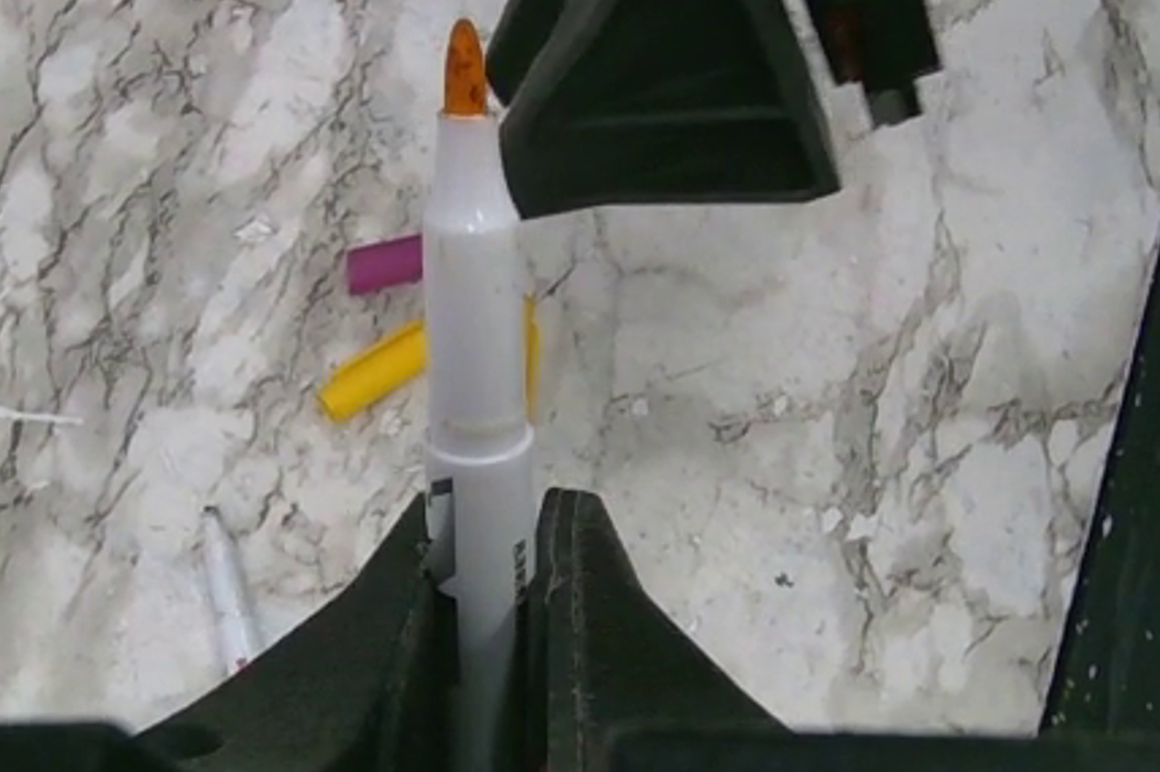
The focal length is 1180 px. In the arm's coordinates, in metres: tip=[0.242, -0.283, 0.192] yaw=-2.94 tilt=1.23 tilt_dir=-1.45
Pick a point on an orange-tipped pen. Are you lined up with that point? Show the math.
Orange-tipped pen: pixel (478, 331)
Where the gripper would land if lowered straight down: (374, 665)
Offset right in the image: about -0.014 m (as if seen from straight overhead; perspective puts the point's pixel right of the landing spot)
Offset up in the image: about 0.003 m
Image right, in the arm's axes = (cos(yaw), sin(yaw)) = (cos(-2.94), sin(-2.94)) = (-0.980, -0.200)
Image up, in the arm's axes = (-sin(yaw), cos(yaw)) = (0.200, -0.980)
Move = offset right * image right + offset up * image up = -0.014 * (-0.980, -0.200) + 0.003 * (0.200, -0.980) = (0.014, 0.000) m
Target = tip + move = (0.242, -0.283) + (0.014, 0.000) = (0.256, -0.283) m
Length of the move = sqrt(0.014^2 + 0.000^2) = 0.014 m
Lined up (within 0.02 m)? 0.014 < 0.02, so yes
